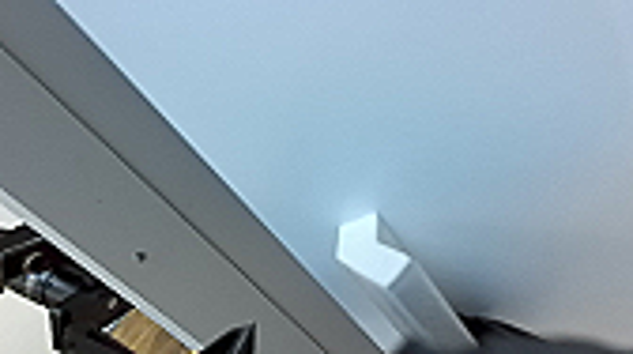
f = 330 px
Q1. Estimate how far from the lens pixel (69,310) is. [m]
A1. 0.309 m.

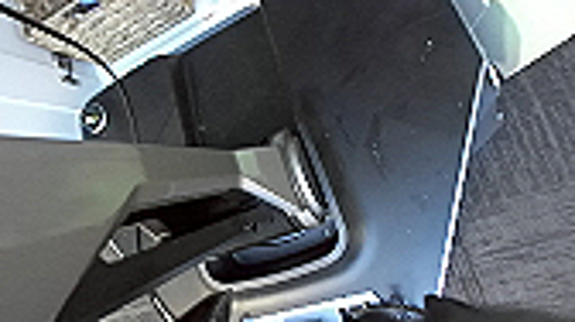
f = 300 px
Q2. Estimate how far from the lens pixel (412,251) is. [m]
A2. 0.357 m.

